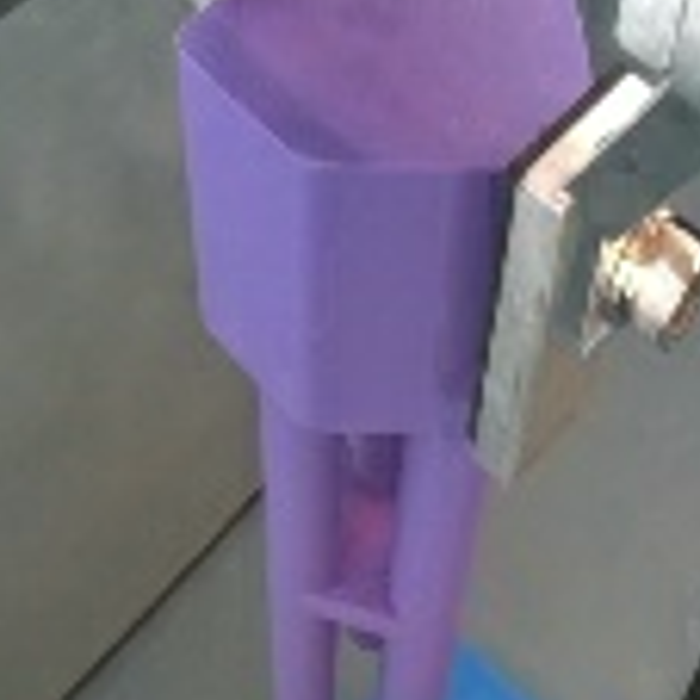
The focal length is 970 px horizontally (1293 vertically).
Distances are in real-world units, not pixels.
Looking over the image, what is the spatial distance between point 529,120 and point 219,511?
37.2cm

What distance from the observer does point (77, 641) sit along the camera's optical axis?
438 mm

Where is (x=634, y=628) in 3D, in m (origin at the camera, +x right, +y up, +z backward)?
(0.138, -0.101, -0.465)

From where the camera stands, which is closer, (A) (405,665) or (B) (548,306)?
(B) (548,306)

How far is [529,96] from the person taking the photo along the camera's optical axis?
13.7 cm

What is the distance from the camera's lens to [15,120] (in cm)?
43.9

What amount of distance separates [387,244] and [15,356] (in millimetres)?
337

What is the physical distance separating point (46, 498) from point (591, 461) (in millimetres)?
280

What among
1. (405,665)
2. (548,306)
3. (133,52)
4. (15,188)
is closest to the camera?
(548,306)

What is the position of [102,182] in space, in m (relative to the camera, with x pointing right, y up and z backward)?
(-0.116, 0.058, -0.460)

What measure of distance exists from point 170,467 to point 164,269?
0.238 ft

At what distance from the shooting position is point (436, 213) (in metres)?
0.13

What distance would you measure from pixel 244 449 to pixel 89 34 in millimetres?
167

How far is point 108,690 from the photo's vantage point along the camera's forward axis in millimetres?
442

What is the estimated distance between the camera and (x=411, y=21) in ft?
0.47

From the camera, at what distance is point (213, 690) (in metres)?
0.44

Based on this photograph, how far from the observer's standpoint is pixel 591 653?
0.46m

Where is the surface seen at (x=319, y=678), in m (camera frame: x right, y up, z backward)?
(-0.007, -0.058, -0.225)

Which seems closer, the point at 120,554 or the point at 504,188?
the point at 504,188

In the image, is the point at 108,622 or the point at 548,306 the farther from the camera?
the point at 108,622

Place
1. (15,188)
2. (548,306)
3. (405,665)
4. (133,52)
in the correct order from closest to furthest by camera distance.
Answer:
1. (548,306)
2. (405,665)
3. (15,188)
4. (133,52)

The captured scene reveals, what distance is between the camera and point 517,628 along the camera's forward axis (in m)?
0.46

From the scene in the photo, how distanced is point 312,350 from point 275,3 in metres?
0.04
